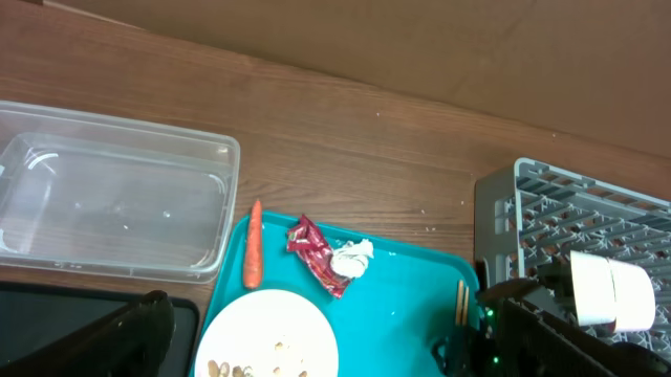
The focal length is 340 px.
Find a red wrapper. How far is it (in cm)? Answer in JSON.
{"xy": [308, 244], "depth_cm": 50.9}
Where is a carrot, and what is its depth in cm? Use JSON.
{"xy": [253, 268], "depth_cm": 48.0}
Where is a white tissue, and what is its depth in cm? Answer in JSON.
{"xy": [352, 254], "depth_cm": 52.0}
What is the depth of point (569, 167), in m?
0.743
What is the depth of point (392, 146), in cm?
65.2
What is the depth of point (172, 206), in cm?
51.1
